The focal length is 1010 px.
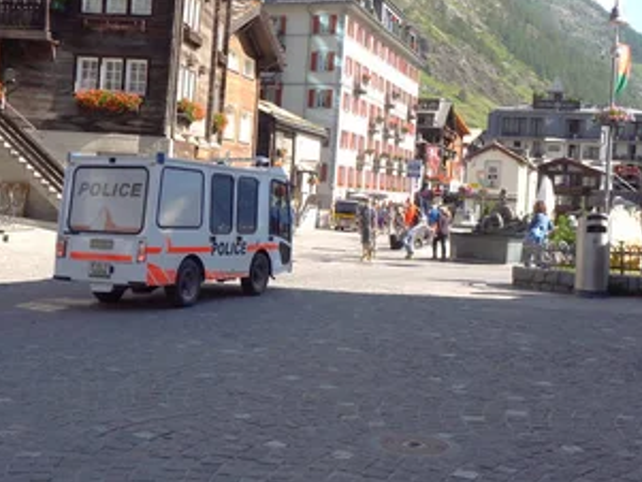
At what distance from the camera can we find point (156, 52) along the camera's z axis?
36.5 metres

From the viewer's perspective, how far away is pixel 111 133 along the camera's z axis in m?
36.9

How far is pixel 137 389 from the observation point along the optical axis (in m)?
8.58

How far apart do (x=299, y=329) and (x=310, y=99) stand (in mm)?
59914

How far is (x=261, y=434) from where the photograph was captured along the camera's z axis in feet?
23.5

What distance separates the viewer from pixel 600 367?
10933 mm

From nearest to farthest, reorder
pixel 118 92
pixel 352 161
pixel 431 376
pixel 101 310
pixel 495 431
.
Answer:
pixel 495 431 < pixel 431 376 < pixel 101 310 < pixel 118 92 < pixel 352 161

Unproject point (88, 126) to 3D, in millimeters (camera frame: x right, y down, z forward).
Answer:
(-8582, -4208, 36933)

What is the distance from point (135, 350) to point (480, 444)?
4.71 metres

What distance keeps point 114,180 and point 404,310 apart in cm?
486

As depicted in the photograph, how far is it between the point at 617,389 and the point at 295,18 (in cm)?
6514

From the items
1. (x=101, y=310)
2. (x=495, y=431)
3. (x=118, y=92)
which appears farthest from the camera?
(x=118, y=92)

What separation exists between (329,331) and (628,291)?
10.2 m

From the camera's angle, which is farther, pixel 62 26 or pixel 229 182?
pixel 62 26

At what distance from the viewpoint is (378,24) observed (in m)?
77.2

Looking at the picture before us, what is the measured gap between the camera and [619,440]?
7574 mm

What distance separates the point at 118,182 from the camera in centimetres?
1505

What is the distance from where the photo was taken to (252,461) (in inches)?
253

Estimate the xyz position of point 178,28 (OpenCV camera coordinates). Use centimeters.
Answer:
(-516, -766, 3613)

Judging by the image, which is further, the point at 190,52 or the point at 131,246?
the point at 190,52

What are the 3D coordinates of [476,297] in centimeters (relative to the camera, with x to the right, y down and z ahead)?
(286, 104, 1887)

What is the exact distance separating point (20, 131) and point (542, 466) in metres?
29.2

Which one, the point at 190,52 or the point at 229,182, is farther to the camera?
the point at 190,52
